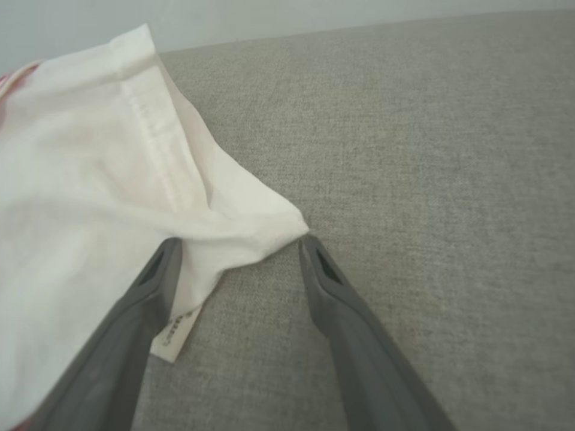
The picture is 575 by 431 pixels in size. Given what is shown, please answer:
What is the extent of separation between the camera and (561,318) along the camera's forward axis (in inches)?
3.24

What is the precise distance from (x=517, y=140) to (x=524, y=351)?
7.9cm

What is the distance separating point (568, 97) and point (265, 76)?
0.14 metres

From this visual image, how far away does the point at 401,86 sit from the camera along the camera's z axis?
15.4cm

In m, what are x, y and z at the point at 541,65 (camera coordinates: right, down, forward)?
(0.114, -0.067, 0.146)

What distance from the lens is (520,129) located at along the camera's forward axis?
12.3 centimetres

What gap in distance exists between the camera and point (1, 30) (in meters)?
0.40

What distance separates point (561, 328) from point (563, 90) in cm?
10.5

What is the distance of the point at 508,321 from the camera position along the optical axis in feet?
0.27

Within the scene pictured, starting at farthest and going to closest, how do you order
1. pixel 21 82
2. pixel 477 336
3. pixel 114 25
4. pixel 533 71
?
pixel 114 25, pixel 533 71, pixel 21 82, pixel 477 336

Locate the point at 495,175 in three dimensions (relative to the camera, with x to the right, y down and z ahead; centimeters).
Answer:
(7.3, -1.4, 11.2)

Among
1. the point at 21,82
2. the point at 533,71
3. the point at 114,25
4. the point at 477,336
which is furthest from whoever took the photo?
the point at 114,25

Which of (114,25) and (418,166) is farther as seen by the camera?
(114,25)

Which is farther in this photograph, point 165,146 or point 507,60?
point 507,60

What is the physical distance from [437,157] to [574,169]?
0.139 ft

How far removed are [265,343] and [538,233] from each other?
90 millimetres

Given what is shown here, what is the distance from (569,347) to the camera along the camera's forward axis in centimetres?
7.8

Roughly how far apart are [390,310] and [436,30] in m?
0.17

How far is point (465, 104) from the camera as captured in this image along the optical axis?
0.451 ft

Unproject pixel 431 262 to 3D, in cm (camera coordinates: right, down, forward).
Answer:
(4.5, 1.5, 9.6)

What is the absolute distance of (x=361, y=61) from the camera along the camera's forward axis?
175 mm

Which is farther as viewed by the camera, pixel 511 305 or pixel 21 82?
pixel 21 82

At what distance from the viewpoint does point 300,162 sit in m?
0.13
